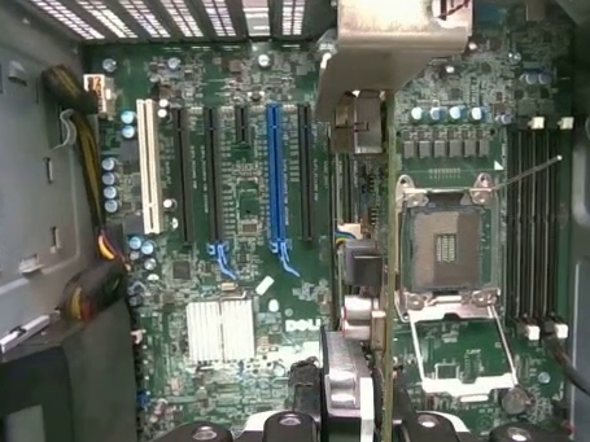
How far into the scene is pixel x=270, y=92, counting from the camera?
Depth: 13.5 inches.
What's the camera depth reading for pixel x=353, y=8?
The camera is 3.7 inches from pixel x=353, y=8.
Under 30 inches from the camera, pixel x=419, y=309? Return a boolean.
true
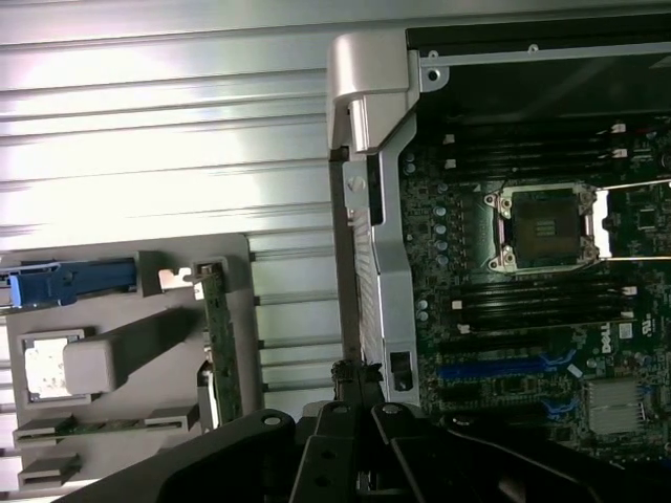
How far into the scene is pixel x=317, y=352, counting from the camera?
Depth: 14.6 inches.
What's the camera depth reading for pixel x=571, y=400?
The camera is 13.6 inches from pixel x=571, y=400.
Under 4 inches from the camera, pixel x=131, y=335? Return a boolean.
false
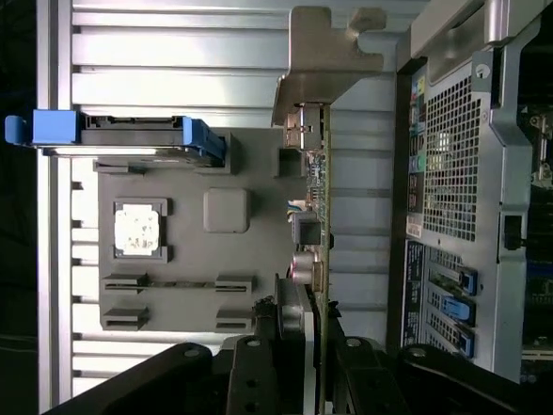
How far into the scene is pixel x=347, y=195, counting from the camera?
Depth: 14.9 inches.
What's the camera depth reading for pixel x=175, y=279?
The camera is 14.9 inches from pixel x=175, y=279.
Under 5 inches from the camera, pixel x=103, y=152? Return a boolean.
false
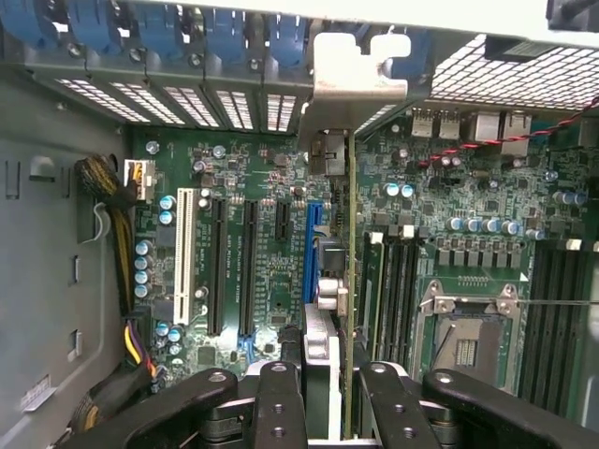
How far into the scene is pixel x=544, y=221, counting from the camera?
Depth: 10.2 inches.
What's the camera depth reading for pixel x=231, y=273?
The camera is 9.6 inches from pixel x=231, y=273.
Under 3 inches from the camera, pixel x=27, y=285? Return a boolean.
false
